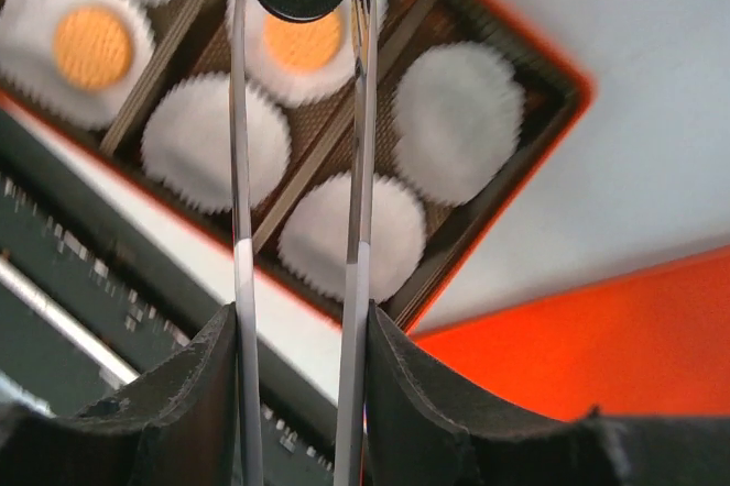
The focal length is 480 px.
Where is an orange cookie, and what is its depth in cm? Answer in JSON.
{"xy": [93, 41], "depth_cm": 29.1}
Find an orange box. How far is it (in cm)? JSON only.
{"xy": [498, 26], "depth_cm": 26.2}
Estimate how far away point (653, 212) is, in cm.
32.8
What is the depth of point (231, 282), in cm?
34.6
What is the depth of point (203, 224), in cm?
28.3
